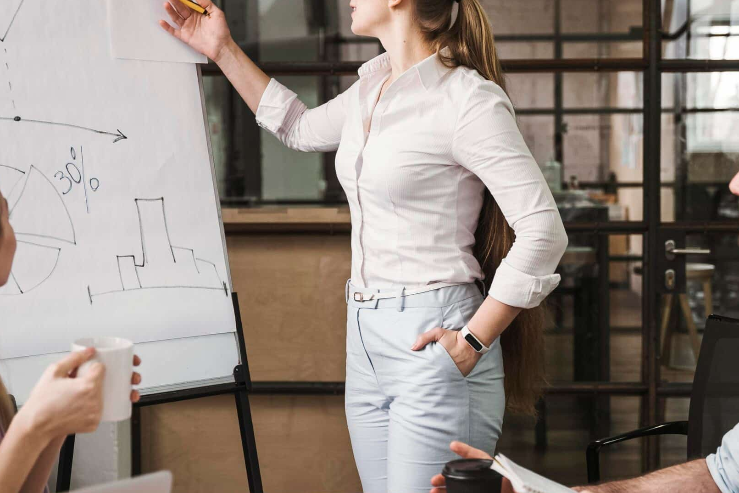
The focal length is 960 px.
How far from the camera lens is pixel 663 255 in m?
2.93

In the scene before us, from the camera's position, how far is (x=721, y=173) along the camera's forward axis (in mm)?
2892

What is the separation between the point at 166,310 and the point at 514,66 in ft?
4.29

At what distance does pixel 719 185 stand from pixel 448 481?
6.18 ft

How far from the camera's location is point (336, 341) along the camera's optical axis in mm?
2996

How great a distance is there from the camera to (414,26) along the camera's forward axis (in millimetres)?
2137

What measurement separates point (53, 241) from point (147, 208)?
0.74 feet

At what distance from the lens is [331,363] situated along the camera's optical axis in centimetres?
300

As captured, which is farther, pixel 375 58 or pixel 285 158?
pixel 285 158

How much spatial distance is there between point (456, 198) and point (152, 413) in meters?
1.43

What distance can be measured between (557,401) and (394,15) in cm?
142

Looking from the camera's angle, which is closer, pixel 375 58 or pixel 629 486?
pixel 629 486

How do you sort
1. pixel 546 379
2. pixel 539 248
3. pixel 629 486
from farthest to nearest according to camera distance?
pixel 546 379 > pixel 539 248 > pixel 629 486

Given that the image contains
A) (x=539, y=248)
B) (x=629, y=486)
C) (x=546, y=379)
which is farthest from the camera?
(x=546, y=379)

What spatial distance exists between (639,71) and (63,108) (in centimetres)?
169

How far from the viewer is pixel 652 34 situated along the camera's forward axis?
9.40 ft

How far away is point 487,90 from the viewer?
205 cm

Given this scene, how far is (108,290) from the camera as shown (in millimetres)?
2206

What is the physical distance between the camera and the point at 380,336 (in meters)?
2.09

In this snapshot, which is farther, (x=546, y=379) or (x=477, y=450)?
(x=546, y=379)

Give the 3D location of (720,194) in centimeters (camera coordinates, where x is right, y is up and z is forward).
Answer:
(107, 16, 290)

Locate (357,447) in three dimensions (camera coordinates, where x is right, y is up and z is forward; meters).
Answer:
(-0.03, -0.45, 2.16)

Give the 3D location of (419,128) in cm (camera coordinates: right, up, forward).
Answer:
(11, 25, 206)
